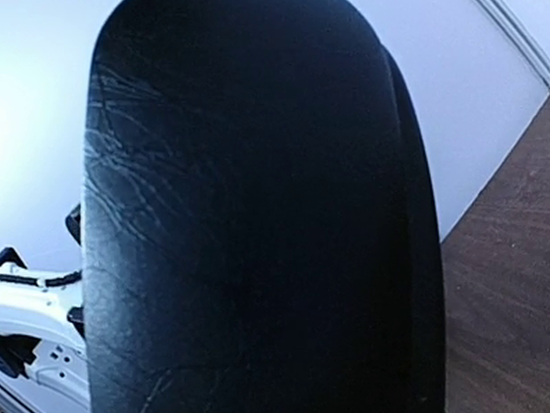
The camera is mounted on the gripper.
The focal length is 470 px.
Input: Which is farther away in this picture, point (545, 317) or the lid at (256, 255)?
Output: Between the lid at (256, 255) and point (545, 317), the one that lies farther from the camera is point (545, 317).
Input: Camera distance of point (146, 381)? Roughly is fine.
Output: The distance from the camera to point (146, 381) is 0.07 metres.
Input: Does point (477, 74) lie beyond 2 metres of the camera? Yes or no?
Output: no
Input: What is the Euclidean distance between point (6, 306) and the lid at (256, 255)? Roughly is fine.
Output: As the crow flies, point (6, 306) to the lid at (256, 255) is 0.38 metres.
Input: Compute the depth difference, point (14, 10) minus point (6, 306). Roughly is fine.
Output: The range offset of point (14, 10) beyond point (6, 306) is 0.22 metres.
